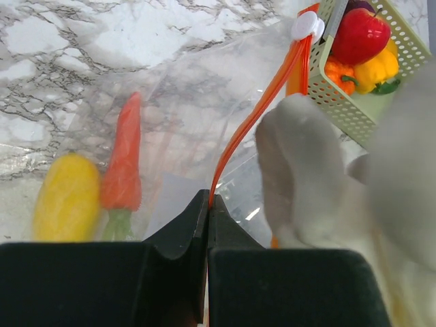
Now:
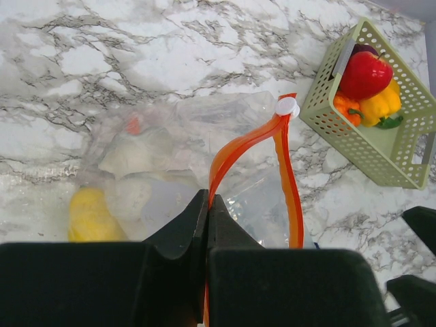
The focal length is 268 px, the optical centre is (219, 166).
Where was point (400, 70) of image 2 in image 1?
[399, 28]
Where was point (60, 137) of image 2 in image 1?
[17, 128]
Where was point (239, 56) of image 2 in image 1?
[218, 21]
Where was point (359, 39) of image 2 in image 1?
out of view
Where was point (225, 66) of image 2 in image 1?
[202, 34]
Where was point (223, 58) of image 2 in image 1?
[199, 25]
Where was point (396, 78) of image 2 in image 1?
[393, 37]
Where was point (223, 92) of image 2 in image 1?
[202, 64]
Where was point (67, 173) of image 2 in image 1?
[30, 168]
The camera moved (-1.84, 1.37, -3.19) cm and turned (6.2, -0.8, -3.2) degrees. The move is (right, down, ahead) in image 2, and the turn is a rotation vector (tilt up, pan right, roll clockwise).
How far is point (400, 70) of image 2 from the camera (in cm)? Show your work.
In image 1: (399, 28)
Lens distortion: small
Corrected for the turn = (399, 28) rotated by (-6.2, 0.8, 3.2) degrees = (402, 72)
Shift in x = 402 - 400 = 2 px, too small to triangulate
Depth by eye ≈ 53.5 cm
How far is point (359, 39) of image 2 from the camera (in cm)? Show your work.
In image 1: out of view, so can't triangulate
Depth by eye ≈ 51.4 cm
